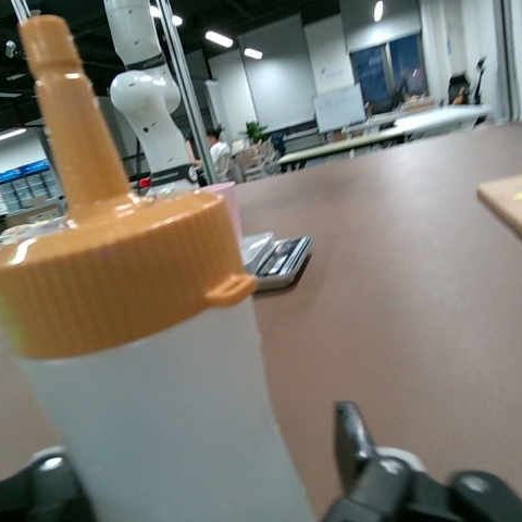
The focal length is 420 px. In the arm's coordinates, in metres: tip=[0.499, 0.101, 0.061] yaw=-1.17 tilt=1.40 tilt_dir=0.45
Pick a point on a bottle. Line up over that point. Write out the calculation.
Bottle: at (145, 359)
Spot straight below the gripper: below the picture
Offset right in the picture: about 0.007 m
Offset up in the picture: about -0.073 m (measured parallel to the ground, though from here the point appears above the landing spot)
Picture right, in the arm's axes = (cos(yaw), sin(yaw)) = (cos(-1.17), sin(-1.17)) = (0.390, -0.921)
Picture up, in the arm's axes = (-sin(yaw), cos(yaw)) = (0.921, 0.390)
Move = offset right * picture right + offset up * picture up = 0.007 * (0.390, -0.921) + (-0.073) * (0.921, 0.390) = (-0.065, -0.035) m
New position = tip + move = (0.499, 0.101) + (-0.065, -0.035) = (0.434, 0.066) m
Length of the move = sqrt((-0.065)^2 + (-0.035)^2) = 0.074 m
Lined up before the move (within 0.02 m)? 0.074 >= 0.02, so no
